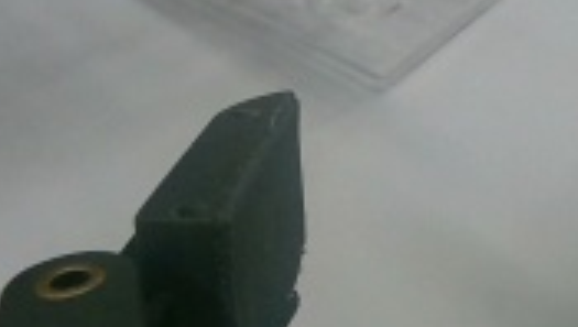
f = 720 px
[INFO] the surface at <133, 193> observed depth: 24.8 centimetres
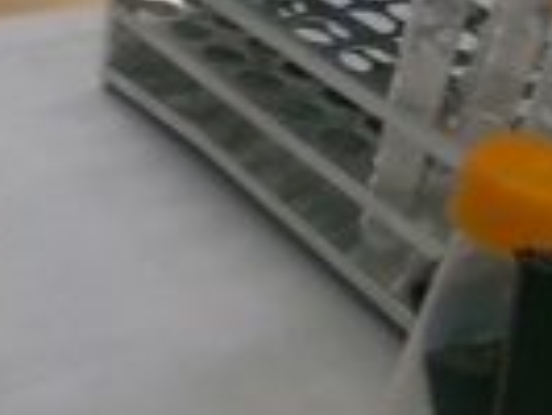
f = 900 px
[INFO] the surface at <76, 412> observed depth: 24.9 centimetres
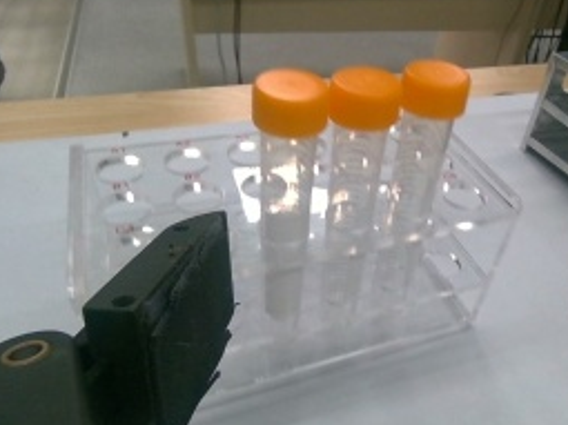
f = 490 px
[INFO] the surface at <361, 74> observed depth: 13.8 centimetres
